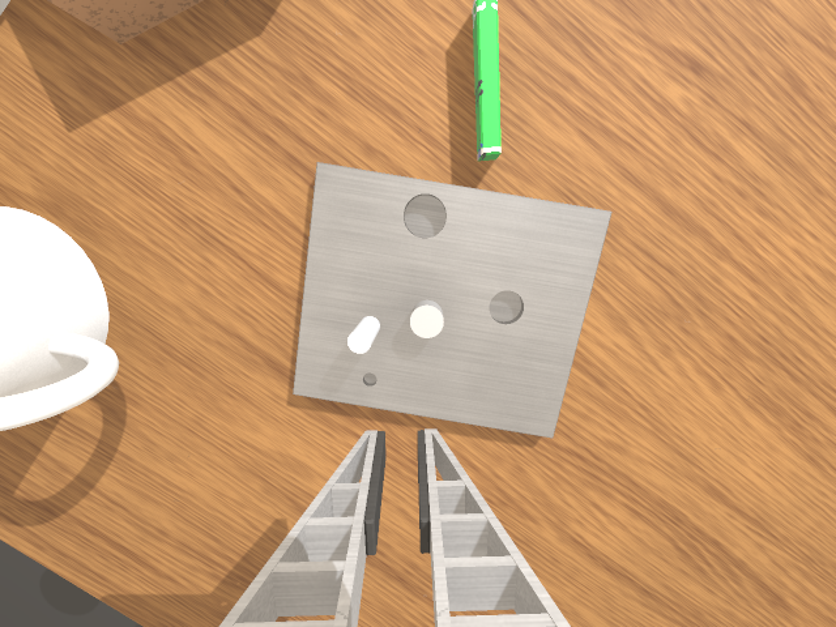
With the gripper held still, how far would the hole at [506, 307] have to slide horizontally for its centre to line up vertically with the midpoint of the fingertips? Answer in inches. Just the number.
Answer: 2
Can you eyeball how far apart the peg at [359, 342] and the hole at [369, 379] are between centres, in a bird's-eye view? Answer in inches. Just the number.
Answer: 1
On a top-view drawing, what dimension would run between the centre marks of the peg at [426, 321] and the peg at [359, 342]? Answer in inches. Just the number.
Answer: 1
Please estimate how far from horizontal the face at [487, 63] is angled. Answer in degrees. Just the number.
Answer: 1
